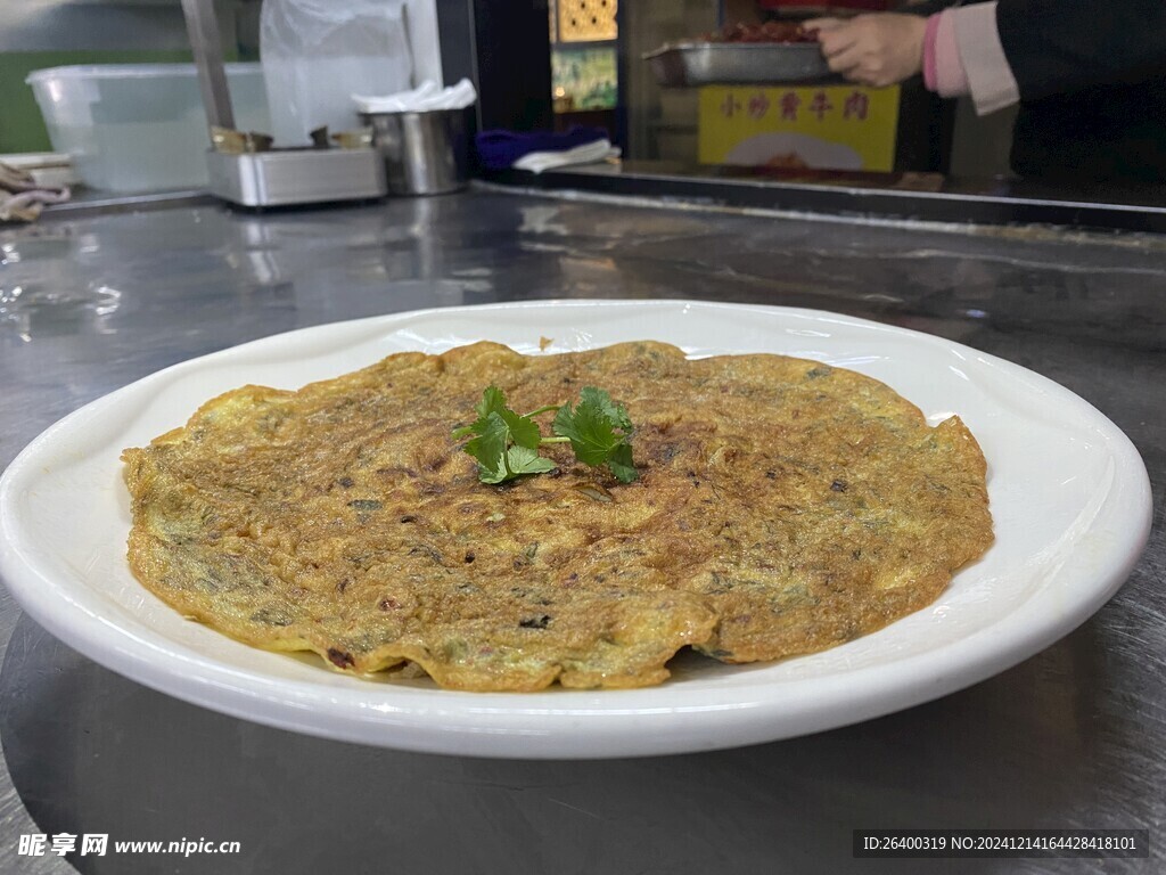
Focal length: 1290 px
Please tell me the depth of the spot at pixel [276, 66] as seen from the camera.
A: 97 cm B: 189 cm
Answer: B
Estimate the camera's range to the plastic storage container.
A: 106 cm B: 187 cm
Answer: B
Tell me if the white cloth at [420, 98] is beyond 400 cm from the camera.
A: No B: Yes
Answer: A
Would you say the purple cloth at [530, 142] lies more than 290 cm from where the camera is?
A: No B: Yes
Answer: A
Range to the spot at pixel [1113, 30]?
A: 92 cm B: 425 cm C: 256 cm D: 154 cm
Answer: D
Estimate the extra distance from the camera to the metal tray at [736, 63] compared with the spot at pixel [425, 613].
A: 21 cm B: 43 cm C: 86 cm
Answer: C
What's the depth of the spot at pixel [64, 16] in this frame?
A: 182 cm B: 367 cm C: 91 cm D: 740 cm
Answer: A
